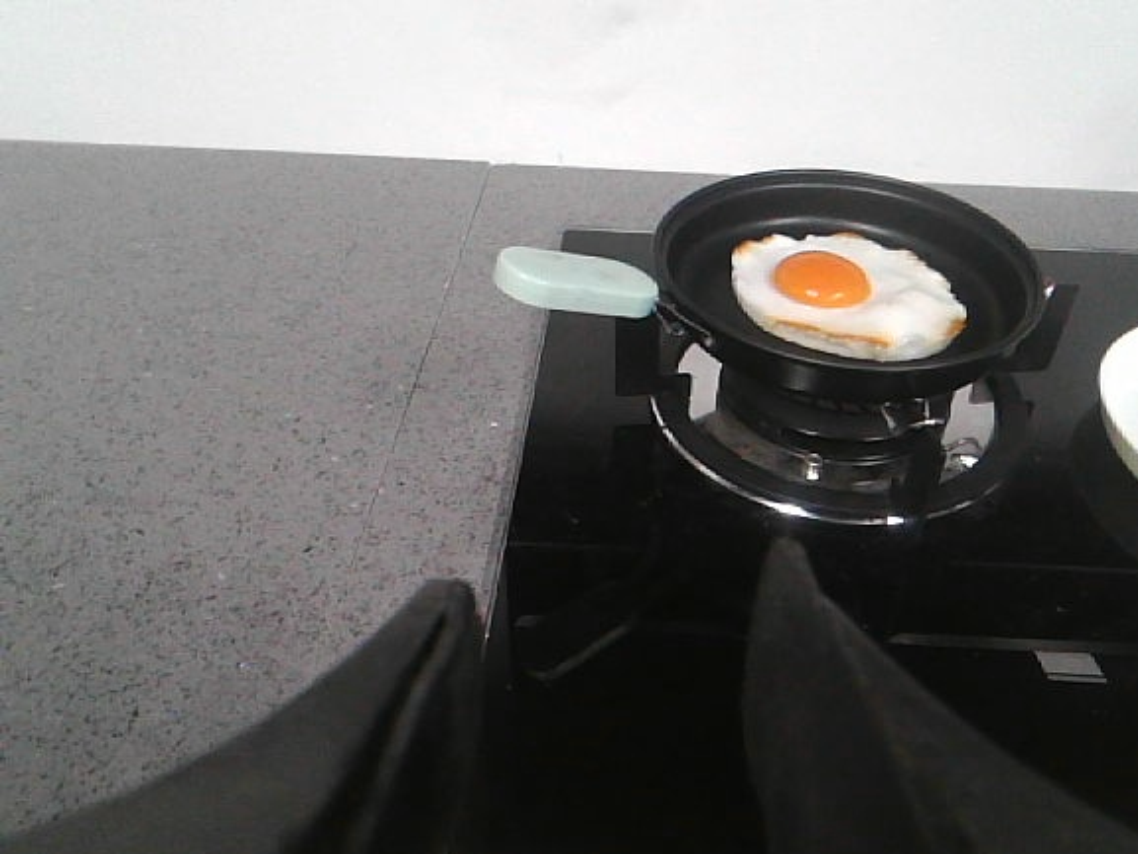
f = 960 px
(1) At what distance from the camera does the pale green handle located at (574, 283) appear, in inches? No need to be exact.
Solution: 13in.
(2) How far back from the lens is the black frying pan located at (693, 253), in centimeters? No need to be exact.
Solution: 44cm.
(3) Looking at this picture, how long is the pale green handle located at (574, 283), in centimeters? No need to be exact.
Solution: 6cm.
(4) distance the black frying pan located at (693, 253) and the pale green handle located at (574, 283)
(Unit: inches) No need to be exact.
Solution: 5in.
